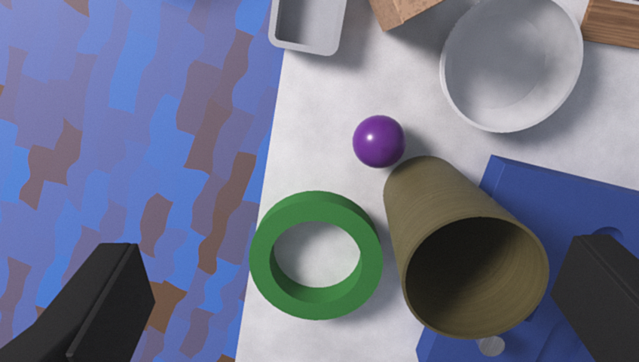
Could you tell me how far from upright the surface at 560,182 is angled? 90 deg.
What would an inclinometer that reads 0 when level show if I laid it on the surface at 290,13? 0 deg.
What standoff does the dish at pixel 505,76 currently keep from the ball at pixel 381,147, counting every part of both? 36 mm.
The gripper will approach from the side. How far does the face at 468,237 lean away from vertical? 2 deg.
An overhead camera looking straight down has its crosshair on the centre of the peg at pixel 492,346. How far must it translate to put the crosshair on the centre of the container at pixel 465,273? 117 mm.
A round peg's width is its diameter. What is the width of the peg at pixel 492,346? 19 mm.
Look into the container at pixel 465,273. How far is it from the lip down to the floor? 126 mm.
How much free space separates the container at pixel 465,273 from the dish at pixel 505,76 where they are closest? 33 mm.
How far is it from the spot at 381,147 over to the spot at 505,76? 110 mm.
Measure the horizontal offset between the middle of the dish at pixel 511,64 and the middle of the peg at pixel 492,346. 209 mm.
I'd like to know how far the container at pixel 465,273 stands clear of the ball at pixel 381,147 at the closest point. 9 mm.
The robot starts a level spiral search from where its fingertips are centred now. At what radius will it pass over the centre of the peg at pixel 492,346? 201 mm.
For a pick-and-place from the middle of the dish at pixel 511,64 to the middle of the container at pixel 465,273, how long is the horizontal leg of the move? 113 mm.
